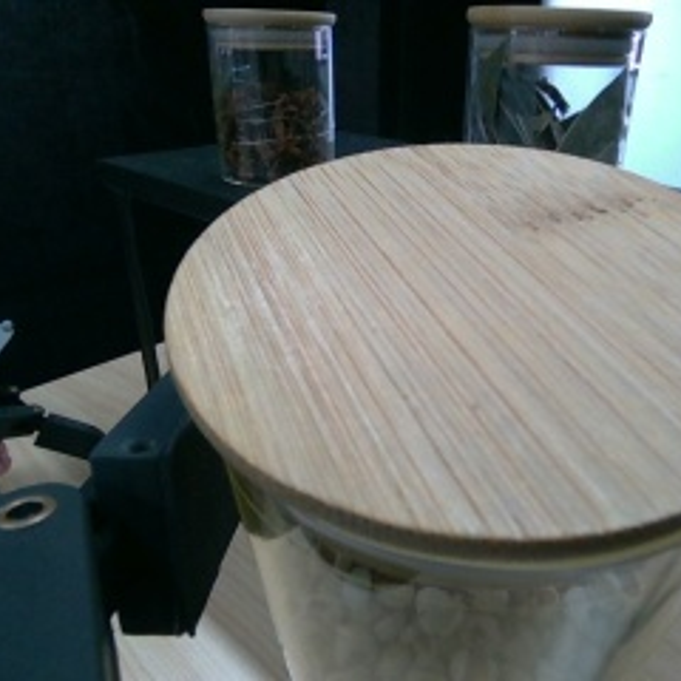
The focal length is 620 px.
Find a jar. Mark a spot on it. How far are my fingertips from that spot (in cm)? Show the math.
Where the fingertips would meet: pixel (455, 375), depth ≈ 11.2 cm
Jar: pixel (268, 43), depth ≈ 30.1 cm
Forward = object depth - fingertip depth = 30.1 - 11.2 = 18.9 cm
Right of the fingertips ≈ -7.7 cm
Down from the fingertips ≈ -15.1 cm
Total distance = √(forward² + right² + down²) = √(18.9² + (-7.7)² + (-15.1)²) = 25.4 cm
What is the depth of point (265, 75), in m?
0.308
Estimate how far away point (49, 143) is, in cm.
114.5
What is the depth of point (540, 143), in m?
0.225
